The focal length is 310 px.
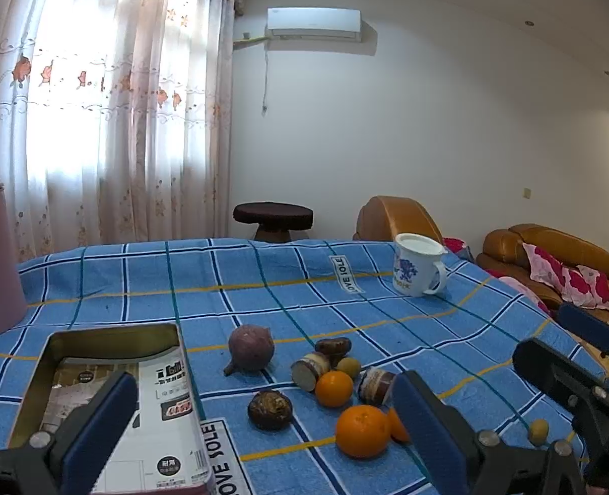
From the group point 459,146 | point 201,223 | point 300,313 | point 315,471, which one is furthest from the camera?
point 459,146

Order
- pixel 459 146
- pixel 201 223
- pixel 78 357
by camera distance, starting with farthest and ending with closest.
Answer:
pixel 459 146
pixel 201 223
pixel 78 357

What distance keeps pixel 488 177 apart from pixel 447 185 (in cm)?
45.1

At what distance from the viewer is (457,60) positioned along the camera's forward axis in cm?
220.5

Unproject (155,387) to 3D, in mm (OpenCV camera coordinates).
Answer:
(-143, 135, 251)

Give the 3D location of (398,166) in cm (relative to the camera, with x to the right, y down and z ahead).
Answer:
(82.1, -71.2, 253.4)

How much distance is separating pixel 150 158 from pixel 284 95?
4.763 feet

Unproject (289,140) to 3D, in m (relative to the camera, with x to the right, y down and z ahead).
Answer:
(-0.112, -0.941, 2.582)

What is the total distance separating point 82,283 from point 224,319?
25.5 centimetres

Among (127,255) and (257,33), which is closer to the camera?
(127,255)

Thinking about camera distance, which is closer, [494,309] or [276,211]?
[494,309]

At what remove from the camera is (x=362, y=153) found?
2545mm

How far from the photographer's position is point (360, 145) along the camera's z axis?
252.5 centimetres

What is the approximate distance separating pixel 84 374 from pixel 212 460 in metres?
0.174

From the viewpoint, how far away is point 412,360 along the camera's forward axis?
34.8 cm

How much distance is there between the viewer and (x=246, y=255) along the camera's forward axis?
53.2cm

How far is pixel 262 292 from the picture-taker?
1.613ft

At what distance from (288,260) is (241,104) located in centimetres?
243.1

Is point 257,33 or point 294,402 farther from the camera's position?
point 257,33

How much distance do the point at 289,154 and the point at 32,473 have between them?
8.922ft

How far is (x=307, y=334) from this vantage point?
0.392 metres

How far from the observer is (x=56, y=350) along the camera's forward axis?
0.787 feet

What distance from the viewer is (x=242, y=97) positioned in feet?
8.226
